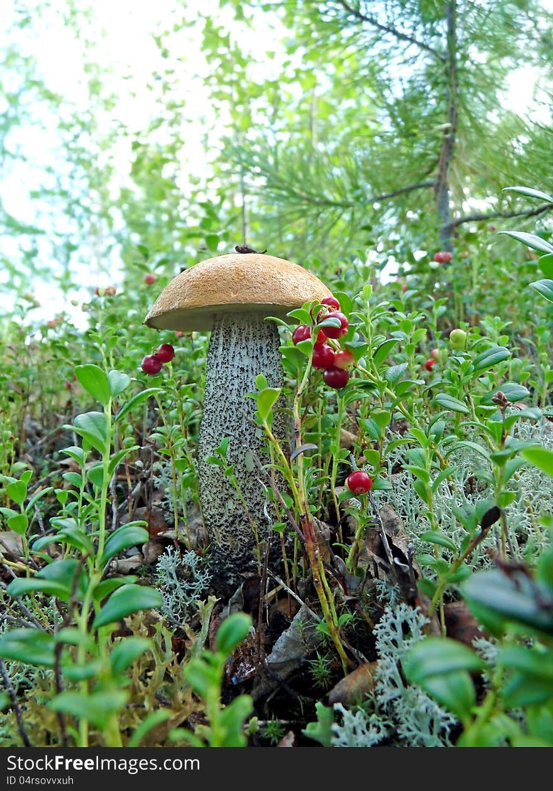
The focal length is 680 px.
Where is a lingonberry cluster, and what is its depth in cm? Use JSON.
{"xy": [327, 350], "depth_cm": 21.2}
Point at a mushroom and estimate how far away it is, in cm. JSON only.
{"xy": [228, 384], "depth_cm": 27.1}
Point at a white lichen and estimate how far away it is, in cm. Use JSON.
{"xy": [181, 583], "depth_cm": 25.0}
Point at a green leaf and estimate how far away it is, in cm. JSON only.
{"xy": [439, 659], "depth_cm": 12.2}
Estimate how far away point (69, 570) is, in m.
0.156
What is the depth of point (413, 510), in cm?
23.4
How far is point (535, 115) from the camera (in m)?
0.359
